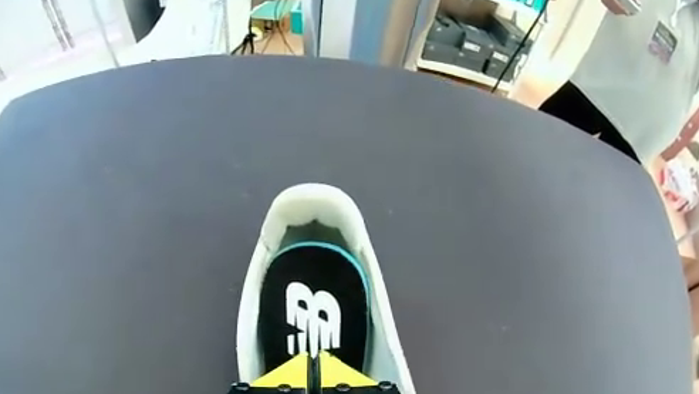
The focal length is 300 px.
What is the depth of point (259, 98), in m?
0.341
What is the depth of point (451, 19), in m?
1.395
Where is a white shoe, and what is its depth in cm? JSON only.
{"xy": [310, 214], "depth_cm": 14.2}
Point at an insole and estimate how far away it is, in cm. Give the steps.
Pixel: (313, 309)
Edge pixels: (260, 306), (368, 306)
Size in pixels = 368 − 260 = 108 px
Actual size ≈ 5.7 cm
Depth = focal length × actual size / size in pixels = 300 × 5.7 / 108 = 15.8 cm
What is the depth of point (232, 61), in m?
0.383
